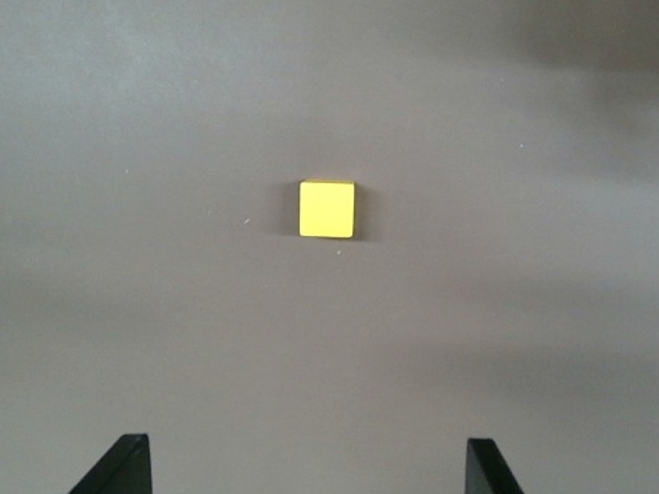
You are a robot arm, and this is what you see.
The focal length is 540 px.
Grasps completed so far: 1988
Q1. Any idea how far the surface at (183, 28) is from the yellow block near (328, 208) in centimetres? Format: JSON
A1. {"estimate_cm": 22.3}

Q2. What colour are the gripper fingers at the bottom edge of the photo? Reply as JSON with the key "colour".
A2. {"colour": "black"}

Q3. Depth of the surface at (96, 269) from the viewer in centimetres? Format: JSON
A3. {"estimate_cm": 56.7}

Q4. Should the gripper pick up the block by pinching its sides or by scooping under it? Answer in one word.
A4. Pinching

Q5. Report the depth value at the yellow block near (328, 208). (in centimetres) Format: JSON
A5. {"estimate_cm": 49.8}

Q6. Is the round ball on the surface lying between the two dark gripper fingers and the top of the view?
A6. The object on the surface there is a block with a square face, not a round ball.

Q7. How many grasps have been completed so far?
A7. So far, 1988 grasps have been completed.

